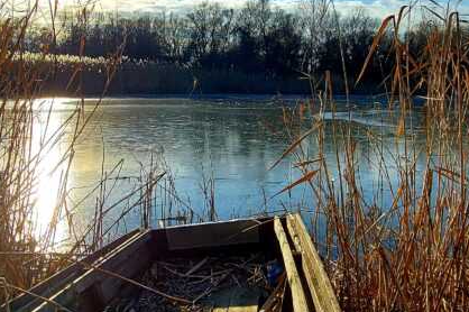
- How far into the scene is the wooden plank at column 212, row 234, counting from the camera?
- 500 centimeters
